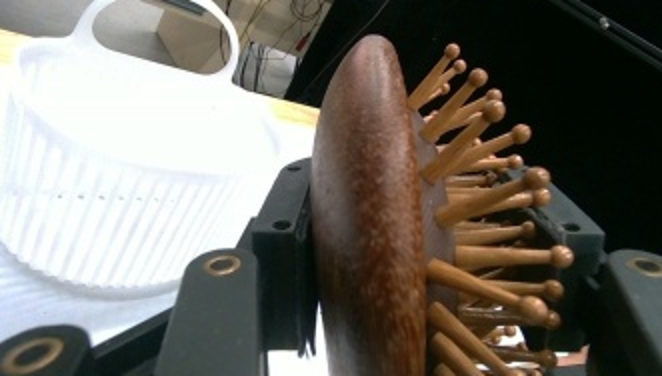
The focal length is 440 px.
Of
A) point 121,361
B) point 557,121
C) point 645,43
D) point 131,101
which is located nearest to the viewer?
point 121,361

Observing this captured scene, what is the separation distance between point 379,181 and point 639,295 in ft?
0.142

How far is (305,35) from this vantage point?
1.710 m

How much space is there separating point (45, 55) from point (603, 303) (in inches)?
9.37

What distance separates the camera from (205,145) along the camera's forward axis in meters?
0.284

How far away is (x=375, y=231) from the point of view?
0.069m

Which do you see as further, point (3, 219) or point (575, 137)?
point (575, 137)

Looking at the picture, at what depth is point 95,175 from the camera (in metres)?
0.189

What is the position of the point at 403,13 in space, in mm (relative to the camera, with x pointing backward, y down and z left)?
(-1407, -584, -242)

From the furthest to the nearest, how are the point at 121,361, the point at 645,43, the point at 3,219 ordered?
the point at 645,43
the point at 3,219
the point at 121,361

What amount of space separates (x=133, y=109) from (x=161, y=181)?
7.7 centimetres

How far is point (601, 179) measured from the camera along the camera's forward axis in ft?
3.603

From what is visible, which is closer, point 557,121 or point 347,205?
point 347,205

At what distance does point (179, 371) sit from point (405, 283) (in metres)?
0.033

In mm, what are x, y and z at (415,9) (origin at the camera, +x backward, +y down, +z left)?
(-1417, -603, -284)

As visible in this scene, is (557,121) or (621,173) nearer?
(621,173)

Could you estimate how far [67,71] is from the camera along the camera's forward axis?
222 millimetres

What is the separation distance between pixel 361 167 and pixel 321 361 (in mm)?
234

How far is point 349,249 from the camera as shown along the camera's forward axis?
0.235 feet

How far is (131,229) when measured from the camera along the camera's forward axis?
0.706 feet

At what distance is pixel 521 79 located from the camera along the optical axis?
1244 millimetres

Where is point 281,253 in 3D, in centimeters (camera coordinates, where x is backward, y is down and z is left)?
(-8.3, 1.2, 0.9)

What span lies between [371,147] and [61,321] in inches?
8.10
